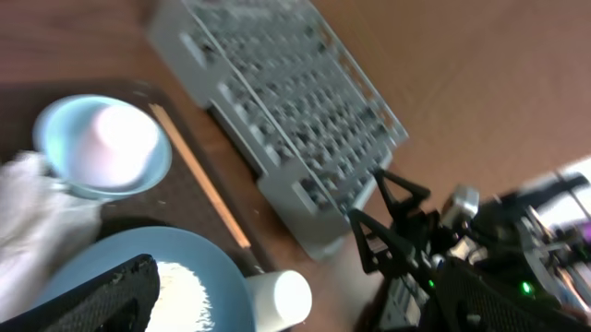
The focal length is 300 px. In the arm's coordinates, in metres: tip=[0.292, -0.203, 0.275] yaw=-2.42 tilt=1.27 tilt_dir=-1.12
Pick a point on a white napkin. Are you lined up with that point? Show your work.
White napkin: pixel (50, 220)
Spot straight below the gripper: below the picture
Gap right in the picture ≈ -0.075 m
Gap up in the picture ≈ 0.102 m
Picture right, in the arm's axes = (cos(yaw), sin(yaw)) = (cos(-2.42), sin(-2.42)) = (-0.751, -0.661)
Picture up, in the arm's axes = (-sin(yaw), cos(yaw)) = (0.661, -0.751)
Move = gap right × picture right + gap up × picture up = -0.075 × (-0.751, -0.661) + 0.102 × (0.661, -0.751) = (0.124, -0.027) m
New position = tip + move = (0.292, -0.203) + (0.124, -0.027) = (0.416, -0.230) m
Length of the move = √(0.124² + (-0.027)²) = 0.127 m
Lined up (within 0.02 m)? 0.127 ≥ 0.02, so no
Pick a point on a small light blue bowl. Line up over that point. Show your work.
Small light blue bowl: pixel (62, 123)
Spot straight below the gripper: below the picture
Gap right in the picture ≈ -0.110 m
Gap up in the picture ≈ 0.189 m
Picture right, in the arm's axes = (cos(yaw), sin(yaw)) = (cos(-2.42), sin(-2.42)) = (-0.751, -0.661)
Picture up, in the arm's axes = (-sin(yaw), cos(yaw)) = (0.661, -0.751)
Move = gap right × picture right + gap up × picture up = -0.110 × (-0.751, -0.661) + 0.189 × (0.661, -0.751) = (0.208, -0.069) m
New position = tip + move = (0.292, -0.203) + (0.208, -0.069) = (0.500, -0.272) m
Length of the move = √(0.208² + (-0.069)²) = 0.219 m
Lined up before moving (within 0.02 m)? 0.219 ≥ 0.02, so no
